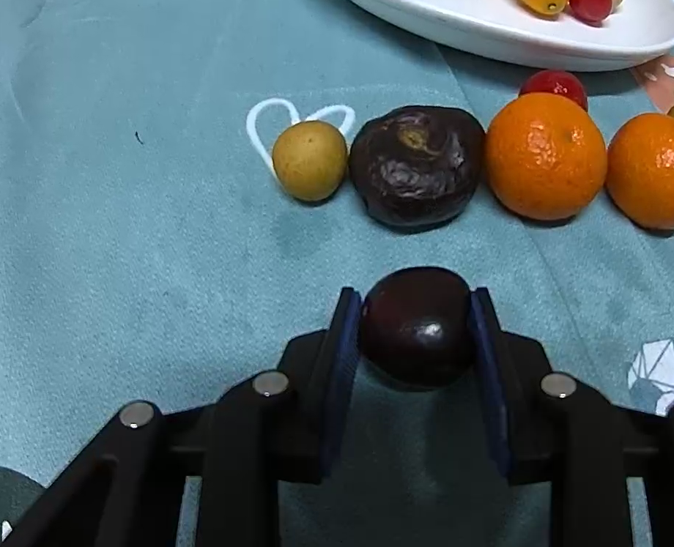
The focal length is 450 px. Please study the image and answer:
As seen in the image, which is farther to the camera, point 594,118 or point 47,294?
point 594,118

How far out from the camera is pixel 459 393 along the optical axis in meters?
0.117

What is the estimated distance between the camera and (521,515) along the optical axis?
100 mm

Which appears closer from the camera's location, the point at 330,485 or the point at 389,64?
the point at 330,485

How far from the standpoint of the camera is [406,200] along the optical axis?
0.432 feet

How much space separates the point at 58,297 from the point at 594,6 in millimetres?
301

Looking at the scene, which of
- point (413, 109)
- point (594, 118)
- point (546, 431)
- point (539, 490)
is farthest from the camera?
point (594, 118)

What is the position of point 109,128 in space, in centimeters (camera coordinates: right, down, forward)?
(-9.6, -5.4, 16.2)

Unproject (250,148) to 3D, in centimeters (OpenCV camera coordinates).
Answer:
(-3.3, -4.5, 16.0)

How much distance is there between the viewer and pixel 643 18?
0.681 ft

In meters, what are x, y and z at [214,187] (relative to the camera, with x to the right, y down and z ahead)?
(-0.043, -0.028, 0.150)

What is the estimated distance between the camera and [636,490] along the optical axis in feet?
0.320

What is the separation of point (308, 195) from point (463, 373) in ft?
0.239

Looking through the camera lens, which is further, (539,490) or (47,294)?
(47,294)

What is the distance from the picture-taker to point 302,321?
128mm

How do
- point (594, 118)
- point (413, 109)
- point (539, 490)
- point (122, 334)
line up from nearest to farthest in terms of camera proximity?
1. point (539, 490)
2. point (122, 334)
3. point (413, 109)
4. point (594, 118)

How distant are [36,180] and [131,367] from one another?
8.9 cm

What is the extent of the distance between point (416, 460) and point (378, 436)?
12 mm

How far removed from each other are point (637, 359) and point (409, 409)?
74 millimetres

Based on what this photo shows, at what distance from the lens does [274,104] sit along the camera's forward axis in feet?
0.562

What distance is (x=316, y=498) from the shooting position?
0.105 m

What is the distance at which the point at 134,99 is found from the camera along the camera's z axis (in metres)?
0.171

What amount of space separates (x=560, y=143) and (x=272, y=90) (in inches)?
4.58
